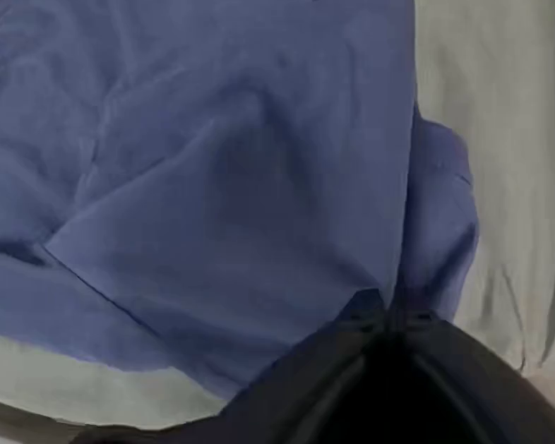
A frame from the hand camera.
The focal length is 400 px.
- the spot at (354, 92) camera distance (inches): 7.1
- viewer distance to the spot at (209, 173) (inches): 7.6
- extra camera distance the spot at (111, 308) compared to the spot at (522, 93) (inches): 1.6
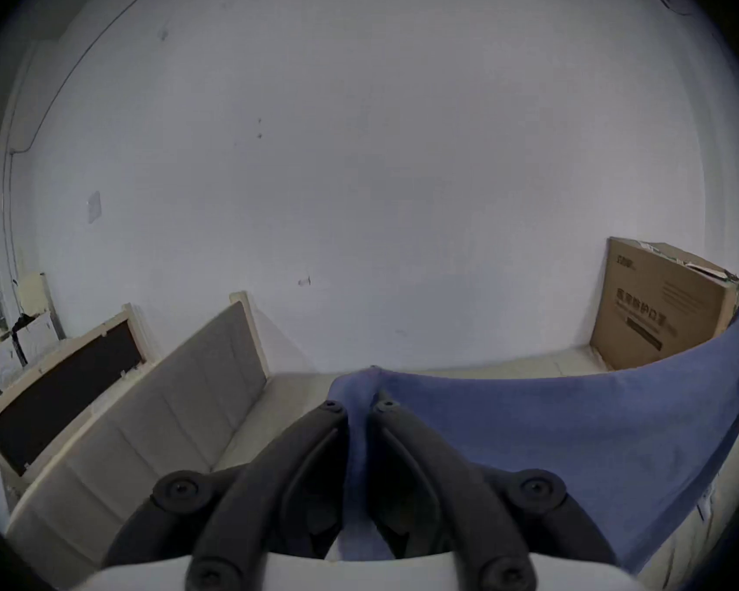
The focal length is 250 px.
- the spot at (489, 340) camera distance (inches): 35.6
- viewer distance to the white wall near (370, 157) (inches): 28.0
- extra camera distance the spot at (158, 290) compared to the spot at (514, 203) (inches): 9.4
